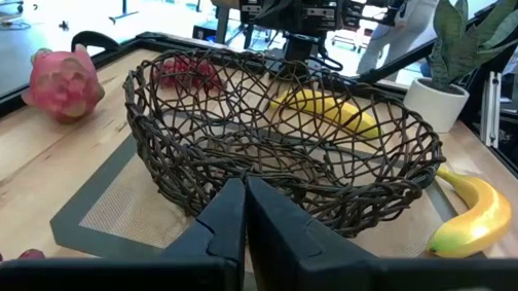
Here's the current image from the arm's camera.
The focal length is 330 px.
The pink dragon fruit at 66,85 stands 8.5 cm high.
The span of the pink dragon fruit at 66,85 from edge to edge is 10.3 cm.
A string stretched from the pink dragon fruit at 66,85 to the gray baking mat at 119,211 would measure 18.5 cm.
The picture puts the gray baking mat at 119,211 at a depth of 32.7 cm.
